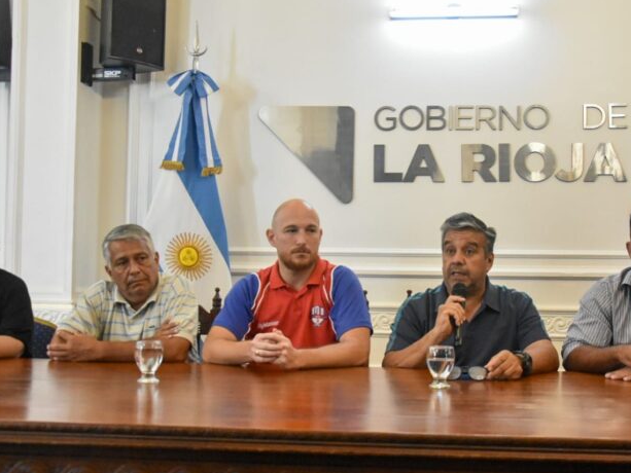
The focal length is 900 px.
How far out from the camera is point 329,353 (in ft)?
8.72

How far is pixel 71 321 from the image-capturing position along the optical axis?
301cm

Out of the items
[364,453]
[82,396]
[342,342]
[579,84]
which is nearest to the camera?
[364,453]

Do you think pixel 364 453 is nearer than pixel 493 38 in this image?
Yes

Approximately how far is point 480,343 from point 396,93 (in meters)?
2.10

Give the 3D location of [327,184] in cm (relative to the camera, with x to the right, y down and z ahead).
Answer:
(6, -27, 464)

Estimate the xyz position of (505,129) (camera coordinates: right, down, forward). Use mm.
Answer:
(965, -545, 4517)

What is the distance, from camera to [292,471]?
155 centimetres

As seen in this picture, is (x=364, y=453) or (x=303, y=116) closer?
(x=364, y=453)

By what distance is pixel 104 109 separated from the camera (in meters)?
4.78

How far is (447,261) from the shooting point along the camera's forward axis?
2.88m

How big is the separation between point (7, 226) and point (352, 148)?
1.76m

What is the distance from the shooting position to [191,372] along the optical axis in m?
2.48

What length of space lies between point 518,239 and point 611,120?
75 centimetres

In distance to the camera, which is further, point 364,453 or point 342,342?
point 342,342

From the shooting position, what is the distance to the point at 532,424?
1.61 metres

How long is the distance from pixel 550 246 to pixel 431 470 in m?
3.13

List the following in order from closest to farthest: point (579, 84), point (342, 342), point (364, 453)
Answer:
point (364, 453), point (342, 342), point (579, 84)

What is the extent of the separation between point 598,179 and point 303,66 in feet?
5.31

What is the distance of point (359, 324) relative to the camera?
2867 millimetres

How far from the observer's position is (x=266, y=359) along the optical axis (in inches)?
101

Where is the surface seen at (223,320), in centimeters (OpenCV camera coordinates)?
(-29, 27, 291)

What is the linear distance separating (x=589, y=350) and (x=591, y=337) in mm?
119
